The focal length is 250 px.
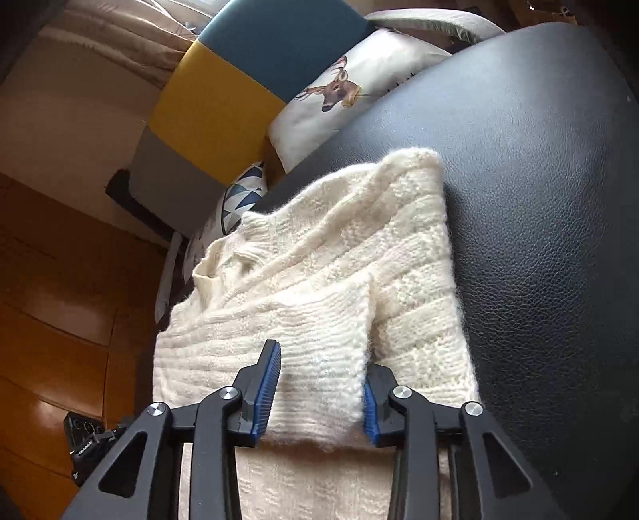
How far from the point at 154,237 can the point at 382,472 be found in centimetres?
171.7

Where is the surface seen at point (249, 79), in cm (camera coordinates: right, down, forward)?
(-18.8, -58.0, 51.9)

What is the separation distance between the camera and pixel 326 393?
0.099 m

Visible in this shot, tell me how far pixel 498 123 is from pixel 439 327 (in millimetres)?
142

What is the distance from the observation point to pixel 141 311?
116.0 centimetres

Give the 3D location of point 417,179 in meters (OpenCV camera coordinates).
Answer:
(0.051, -0.049, 0.107)

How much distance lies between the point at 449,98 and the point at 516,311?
172 millimetres

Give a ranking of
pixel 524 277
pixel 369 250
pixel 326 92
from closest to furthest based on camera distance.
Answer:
pixel 524 277
pixel 369 250
pixel 326 92

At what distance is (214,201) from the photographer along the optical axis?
858 mm

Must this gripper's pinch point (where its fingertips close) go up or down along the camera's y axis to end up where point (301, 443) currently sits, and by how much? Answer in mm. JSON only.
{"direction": "down", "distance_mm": 58}

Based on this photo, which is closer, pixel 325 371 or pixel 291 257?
pixel 325 371

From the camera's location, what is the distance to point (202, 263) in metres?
0.291

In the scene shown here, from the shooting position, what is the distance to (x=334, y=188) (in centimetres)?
16.7

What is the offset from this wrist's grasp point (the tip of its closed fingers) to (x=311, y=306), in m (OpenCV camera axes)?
(-0.003, -0.022, 0.002)

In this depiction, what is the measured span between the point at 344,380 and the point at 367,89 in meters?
0.524

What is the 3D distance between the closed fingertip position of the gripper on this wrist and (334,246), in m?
0.059

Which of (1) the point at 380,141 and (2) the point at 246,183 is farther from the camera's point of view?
(2) the point at 246,183

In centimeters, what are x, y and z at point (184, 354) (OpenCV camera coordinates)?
(-15.0, 8.7, 24.6)

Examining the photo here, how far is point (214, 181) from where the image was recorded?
2.601 ft

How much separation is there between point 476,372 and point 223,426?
3.99 inches

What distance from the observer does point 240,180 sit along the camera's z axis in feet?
2.297

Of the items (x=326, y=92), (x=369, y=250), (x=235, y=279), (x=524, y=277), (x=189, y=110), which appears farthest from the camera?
(x=189, y=110)

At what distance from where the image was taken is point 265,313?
6.38 inches

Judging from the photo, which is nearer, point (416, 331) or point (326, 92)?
point (416, 331)

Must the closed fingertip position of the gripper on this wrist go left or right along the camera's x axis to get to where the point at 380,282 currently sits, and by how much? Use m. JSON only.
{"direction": "right", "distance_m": 0.030}

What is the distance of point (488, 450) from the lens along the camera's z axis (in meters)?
0.046

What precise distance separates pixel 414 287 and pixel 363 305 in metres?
0.024
